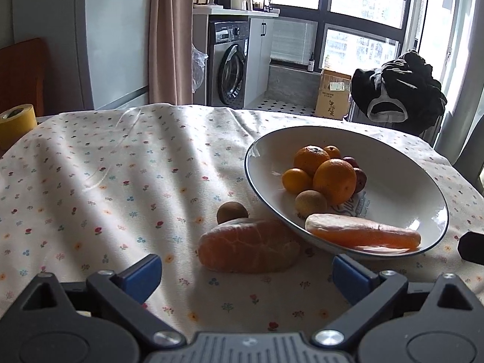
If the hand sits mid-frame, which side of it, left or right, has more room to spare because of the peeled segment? Left
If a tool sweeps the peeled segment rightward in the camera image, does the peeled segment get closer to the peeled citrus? No
